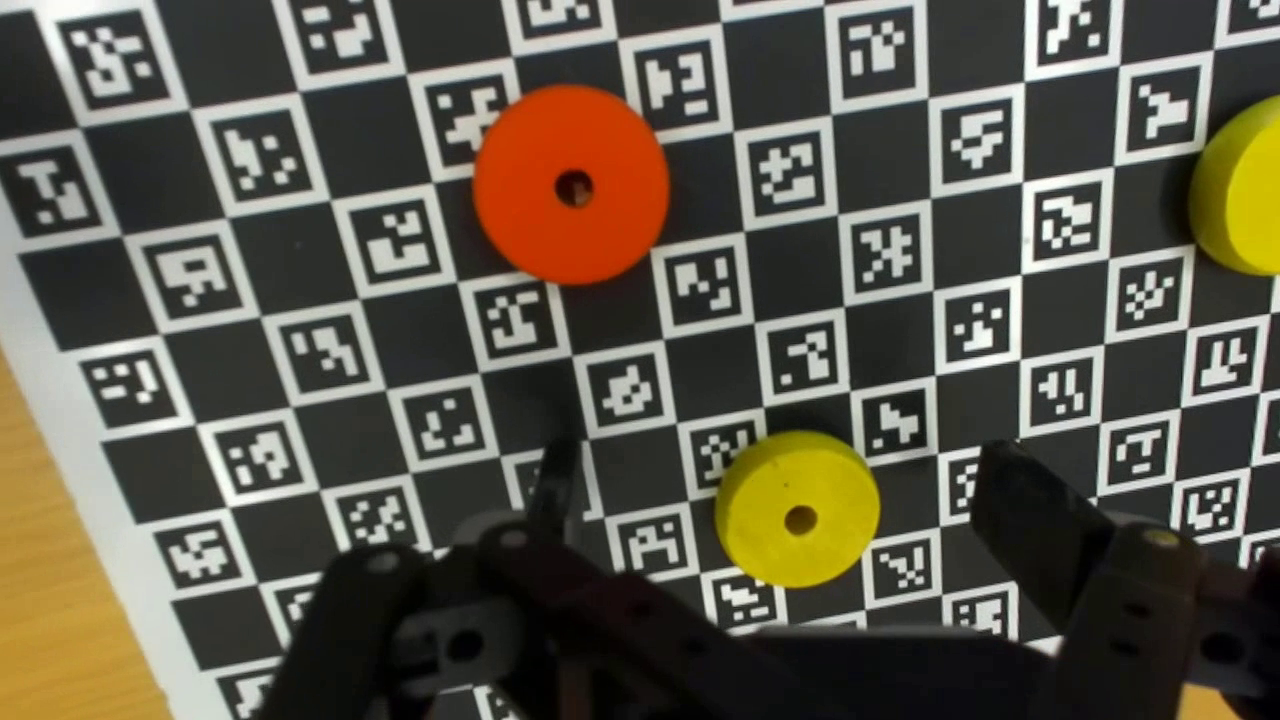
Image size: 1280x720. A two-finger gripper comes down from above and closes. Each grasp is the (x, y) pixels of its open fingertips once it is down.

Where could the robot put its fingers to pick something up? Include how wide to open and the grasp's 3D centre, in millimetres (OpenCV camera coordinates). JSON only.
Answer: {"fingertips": [[423, 185], [714, 181]], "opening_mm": 57, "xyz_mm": [-14, -35, 143]}

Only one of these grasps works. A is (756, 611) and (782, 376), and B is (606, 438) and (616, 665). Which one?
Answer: A

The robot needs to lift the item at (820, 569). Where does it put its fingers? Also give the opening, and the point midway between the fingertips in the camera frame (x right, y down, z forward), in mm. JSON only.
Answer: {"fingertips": [[679, 560], [905, 436]], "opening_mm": 59, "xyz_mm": [34, 31, 170]}

